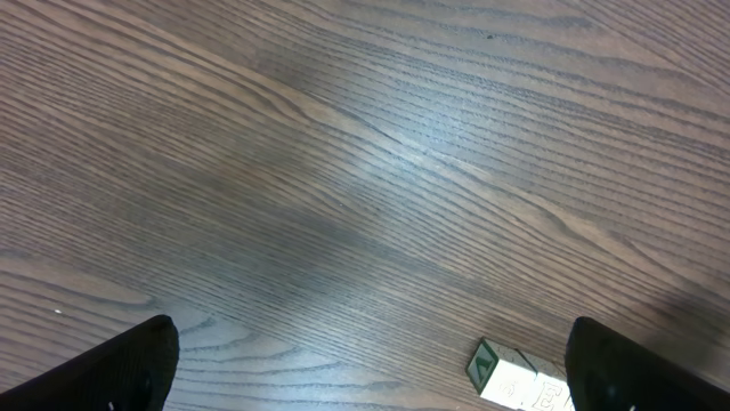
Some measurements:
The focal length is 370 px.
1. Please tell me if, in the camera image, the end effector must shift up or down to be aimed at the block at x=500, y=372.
down
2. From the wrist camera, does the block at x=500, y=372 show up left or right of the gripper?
right
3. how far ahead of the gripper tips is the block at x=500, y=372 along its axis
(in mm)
101
